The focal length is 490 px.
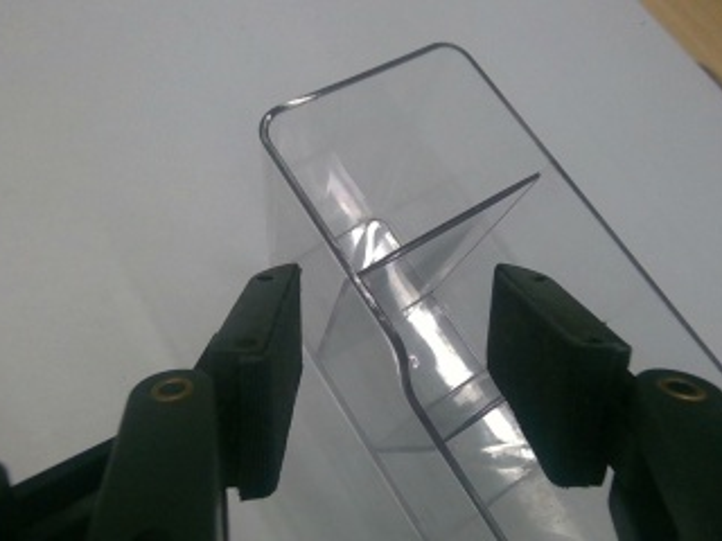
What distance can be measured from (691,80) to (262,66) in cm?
25.2

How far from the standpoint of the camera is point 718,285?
250 mm

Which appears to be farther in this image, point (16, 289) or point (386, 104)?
point (386, 104)

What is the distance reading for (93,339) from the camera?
18.5cm

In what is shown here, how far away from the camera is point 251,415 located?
2.72 inches

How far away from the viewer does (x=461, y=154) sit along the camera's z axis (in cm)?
24.9

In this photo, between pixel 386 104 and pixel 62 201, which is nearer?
pixel 62 201

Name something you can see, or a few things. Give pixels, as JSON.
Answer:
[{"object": "organizer", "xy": [454, 258]}]

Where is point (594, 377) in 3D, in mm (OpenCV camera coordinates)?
(34, 16, 72)

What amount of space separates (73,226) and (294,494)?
140 mm

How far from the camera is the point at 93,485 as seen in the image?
0.199 feet

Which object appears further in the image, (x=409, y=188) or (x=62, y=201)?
(x=409, y=188)

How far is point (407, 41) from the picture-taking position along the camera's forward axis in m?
0.27

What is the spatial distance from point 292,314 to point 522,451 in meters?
0.15

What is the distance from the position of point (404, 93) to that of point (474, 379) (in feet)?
0.48

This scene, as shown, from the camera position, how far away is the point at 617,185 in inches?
10.21

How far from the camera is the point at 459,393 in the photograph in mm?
204

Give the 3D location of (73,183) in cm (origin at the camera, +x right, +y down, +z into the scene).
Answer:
(-12.3, -3.7, 20.5)
